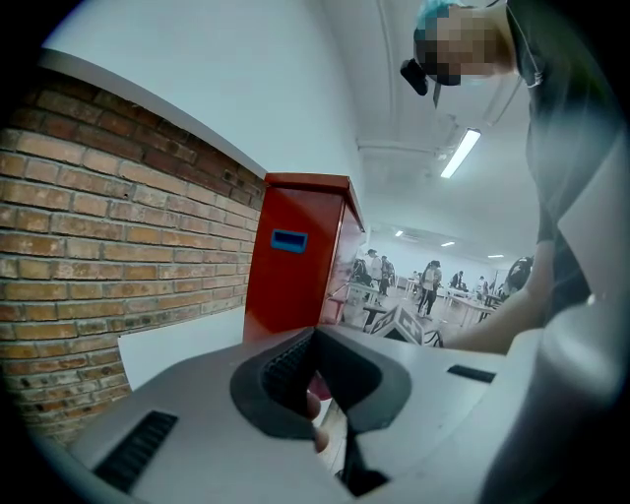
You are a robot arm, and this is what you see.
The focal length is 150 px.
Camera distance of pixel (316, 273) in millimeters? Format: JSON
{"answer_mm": 258}
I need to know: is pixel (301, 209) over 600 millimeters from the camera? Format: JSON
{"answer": false}
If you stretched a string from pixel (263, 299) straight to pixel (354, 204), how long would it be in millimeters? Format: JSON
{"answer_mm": 277}
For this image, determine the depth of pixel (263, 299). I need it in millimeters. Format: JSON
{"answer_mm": 296}
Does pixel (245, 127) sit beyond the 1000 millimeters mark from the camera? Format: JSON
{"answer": false}
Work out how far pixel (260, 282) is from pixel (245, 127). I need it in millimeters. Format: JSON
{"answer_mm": 532}
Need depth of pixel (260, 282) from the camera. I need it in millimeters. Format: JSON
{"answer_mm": 300}
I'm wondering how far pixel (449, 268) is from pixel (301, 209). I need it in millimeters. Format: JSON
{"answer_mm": 4452}
